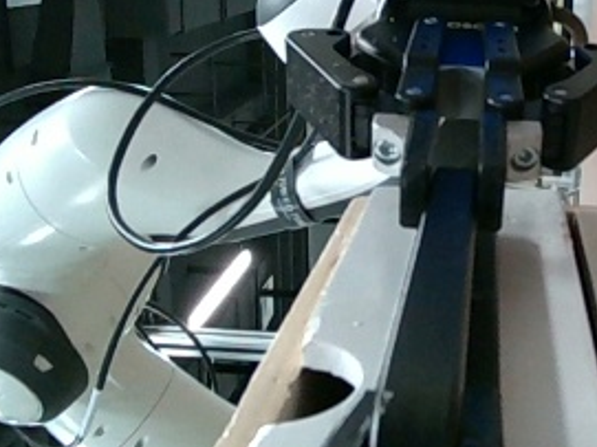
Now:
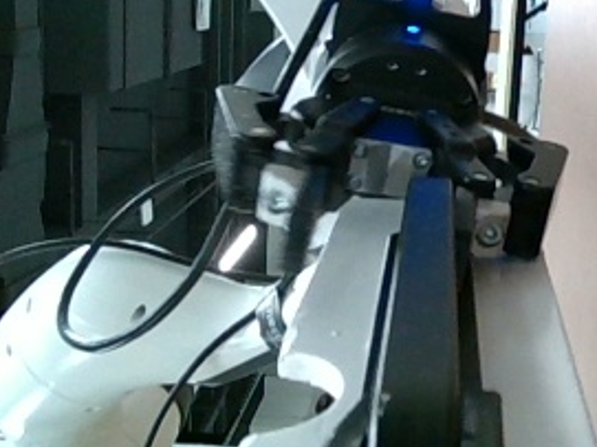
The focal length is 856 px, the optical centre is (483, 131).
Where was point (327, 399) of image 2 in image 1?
moved
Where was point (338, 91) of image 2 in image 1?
moved
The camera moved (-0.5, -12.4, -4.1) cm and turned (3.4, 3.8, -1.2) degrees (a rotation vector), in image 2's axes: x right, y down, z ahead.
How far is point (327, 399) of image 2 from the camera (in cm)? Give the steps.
Match in image 1: it moved, so can't triangulate
Depth by eye ~ 21.4 cm
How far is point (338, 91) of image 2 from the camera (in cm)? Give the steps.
Match in image 1: it moved, so can't triangulate
Depth by eye ~ 31.0 cm
